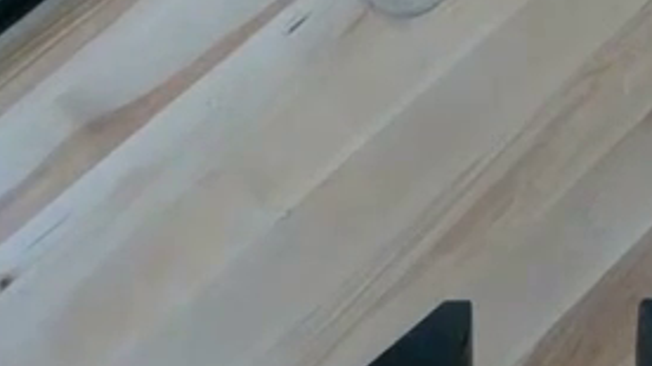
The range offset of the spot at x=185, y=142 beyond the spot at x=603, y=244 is 0.058 metres.
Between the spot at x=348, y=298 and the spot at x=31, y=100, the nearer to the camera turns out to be the spot at x=348, y=298.
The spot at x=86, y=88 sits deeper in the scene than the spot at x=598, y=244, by 0.076 metres.
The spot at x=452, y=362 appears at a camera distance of 0.083 metres.
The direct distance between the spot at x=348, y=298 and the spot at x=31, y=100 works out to 0.203 metres.
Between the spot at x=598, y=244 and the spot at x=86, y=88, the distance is 0.284 metres.
